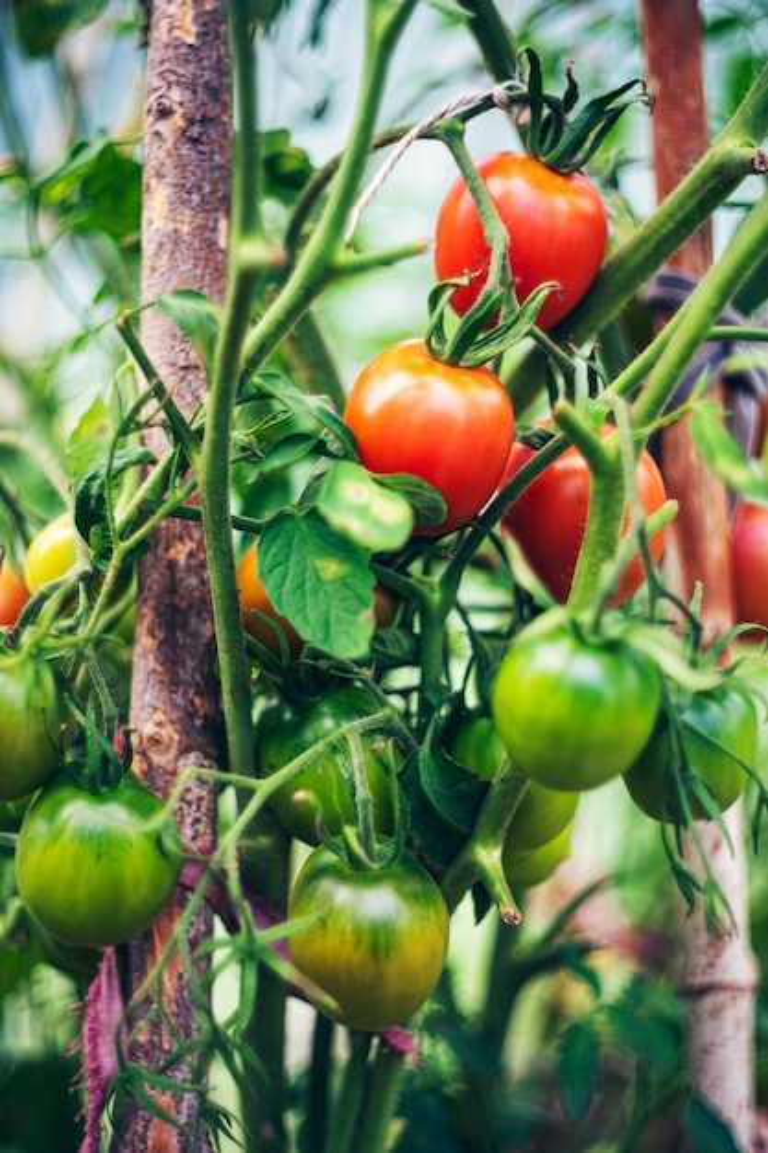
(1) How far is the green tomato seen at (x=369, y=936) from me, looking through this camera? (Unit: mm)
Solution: 557mm
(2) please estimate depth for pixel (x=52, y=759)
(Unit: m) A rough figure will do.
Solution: 0.58m
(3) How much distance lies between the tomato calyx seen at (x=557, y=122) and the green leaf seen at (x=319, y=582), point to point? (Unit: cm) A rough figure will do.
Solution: 24cm
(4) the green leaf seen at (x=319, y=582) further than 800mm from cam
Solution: no
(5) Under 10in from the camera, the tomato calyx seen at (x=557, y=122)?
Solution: no
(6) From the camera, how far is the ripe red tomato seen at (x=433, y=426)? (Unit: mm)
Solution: 587mm
